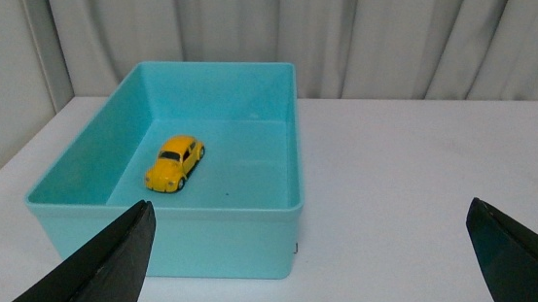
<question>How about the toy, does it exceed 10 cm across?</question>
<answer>no</answer>
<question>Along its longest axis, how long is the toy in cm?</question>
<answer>approx. 8.2 cm</answer>
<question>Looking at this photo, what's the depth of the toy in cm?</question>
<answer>approx. 47.2 cm</answer>
